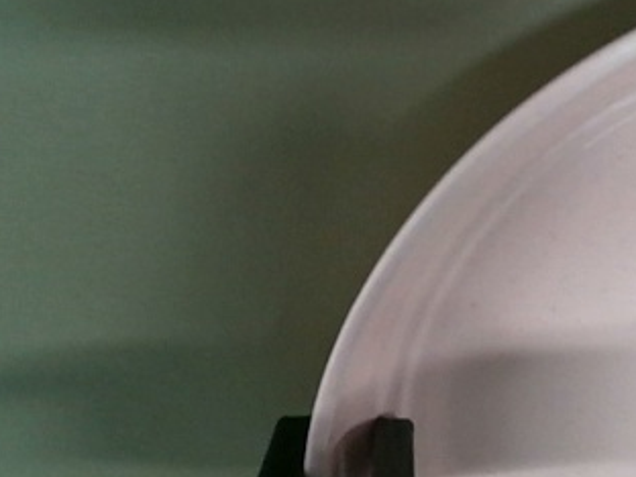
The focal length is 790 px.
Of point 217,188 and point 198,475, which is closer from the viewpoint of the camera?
point 217,188

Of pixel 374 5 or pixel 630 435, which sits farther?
pixel 630 435

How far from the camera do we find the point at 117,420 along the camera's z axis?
0.173 metres

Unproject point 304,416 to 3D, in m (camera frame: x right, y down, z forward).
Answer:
(-0.002, 0.036, 0.164)

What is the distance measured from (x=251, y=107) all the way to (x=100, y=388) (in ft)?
0.227

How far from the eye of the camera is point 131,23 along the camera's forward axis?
0.134 meters

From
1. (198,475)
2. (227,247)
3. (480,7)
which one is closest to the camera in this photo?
(480,7)

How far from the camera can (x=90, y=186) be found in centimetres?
14.8

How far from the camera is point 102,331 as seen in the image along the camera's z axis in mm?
163

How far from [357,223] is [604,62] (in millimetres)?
54

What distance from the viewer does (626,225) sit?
0.468 feet

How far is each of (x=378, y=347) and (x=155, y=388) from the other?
0.050 m

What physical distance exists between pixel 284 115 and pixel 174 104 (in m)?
0.019

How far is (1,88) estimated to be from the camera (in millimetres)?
140

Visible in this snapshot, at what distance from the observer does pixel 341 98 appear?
0.456 ft

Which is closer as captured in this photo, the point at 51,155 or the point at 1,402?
the point at 51,155

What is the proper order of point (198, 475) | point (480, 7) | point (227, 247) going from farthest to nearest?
point (198, 475), point (227, 247), point (480, 7)

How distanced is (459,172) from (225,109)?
0.043m

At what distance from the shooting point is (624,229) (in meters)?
0.143

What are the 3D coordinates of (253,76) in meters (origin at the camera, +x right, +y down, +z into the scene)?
(-0.011, -0.028, 0.138)

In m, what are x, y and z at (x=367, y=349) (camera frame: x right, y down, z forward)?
(0.009, 0.020, 0.144)

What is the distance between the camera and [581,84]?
0.123 m
